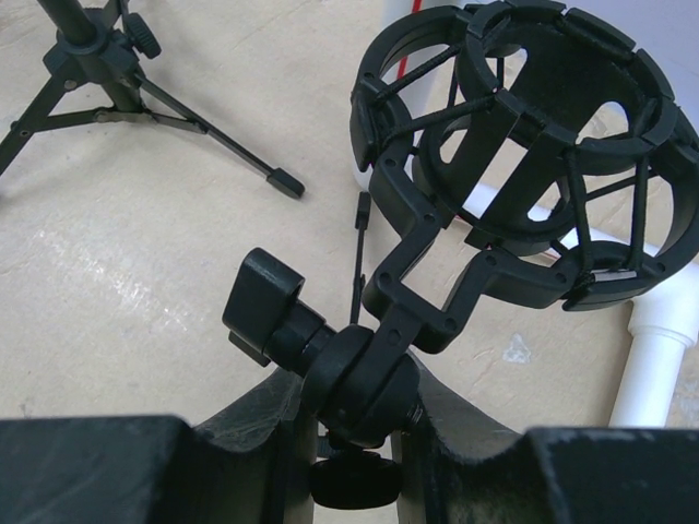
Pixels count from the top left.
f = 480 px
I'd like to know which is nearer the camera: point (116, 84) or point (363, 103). Point (363, 103)
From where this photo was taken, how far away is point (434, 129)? 12.7 cm
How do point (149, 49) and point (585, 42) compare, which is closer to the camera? Point (585, 42)
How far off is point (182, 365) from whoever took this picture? 26.4 cm
